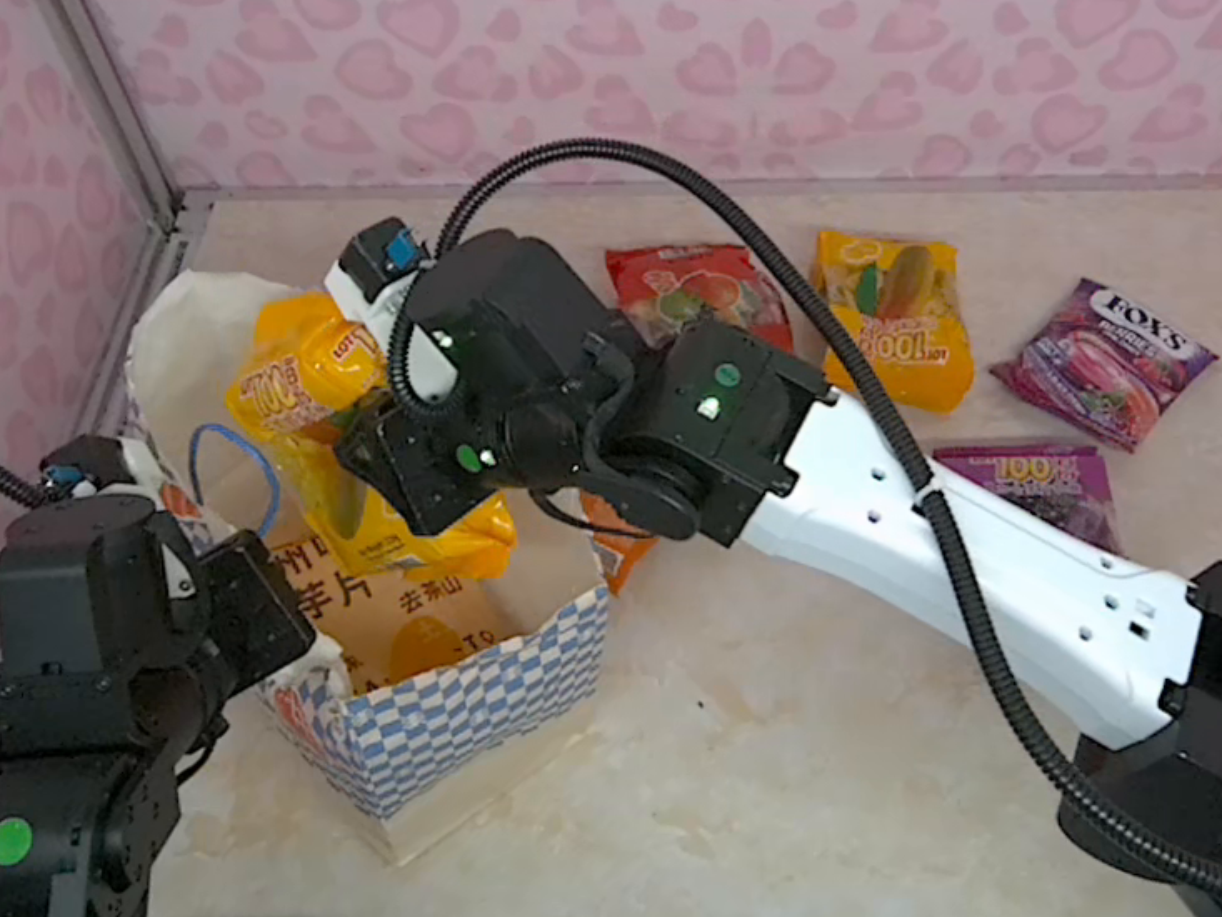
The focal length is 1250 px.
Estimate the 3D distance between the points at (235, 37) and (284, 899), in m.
0.711
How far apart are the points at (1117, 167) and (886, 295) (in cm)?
36.3
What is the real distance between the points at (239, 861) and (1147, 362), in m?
0.795
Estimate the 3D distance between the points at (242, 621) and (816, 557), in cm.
28.8
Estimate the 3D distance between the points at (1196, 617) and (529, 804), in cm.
52.3
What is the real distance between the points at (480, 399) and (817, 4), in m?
0.669
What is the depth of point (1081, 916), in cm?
81.3
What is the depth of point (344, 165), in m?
1.235
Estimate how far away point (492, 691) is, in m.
0.688
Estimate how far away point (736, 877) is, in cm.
83.1
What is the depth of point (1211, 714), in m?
0.476
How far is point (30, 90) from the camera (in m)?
1.045
